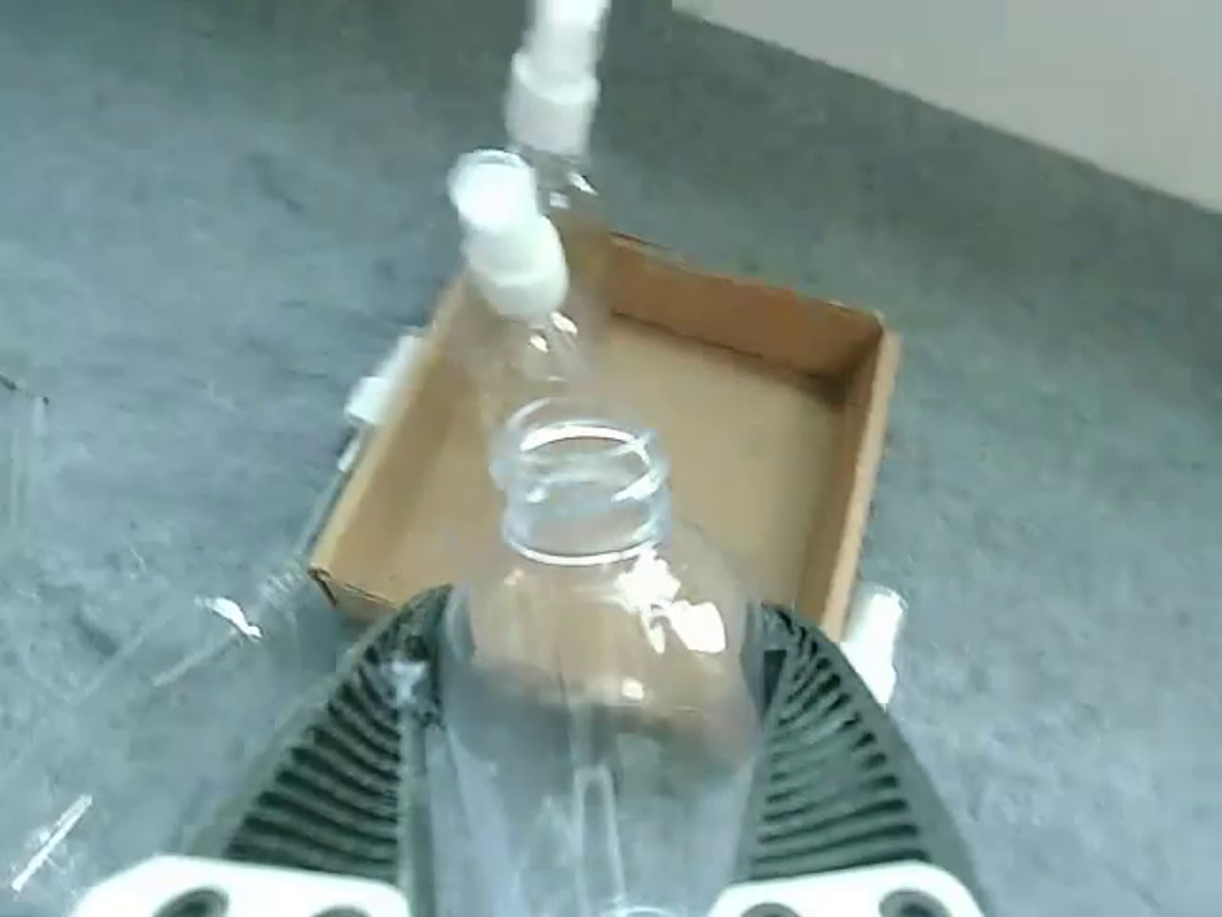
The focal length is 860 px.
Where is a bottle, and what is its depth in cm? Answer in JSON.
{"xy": [600, 667], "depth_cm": 11.0}
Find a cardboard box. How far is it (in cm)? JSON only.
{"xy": [760, 383], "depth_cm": 33.8}
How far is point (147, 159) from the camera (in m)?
0.369
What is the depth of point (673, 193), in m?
0.380
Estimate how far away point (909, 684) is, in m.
0.288
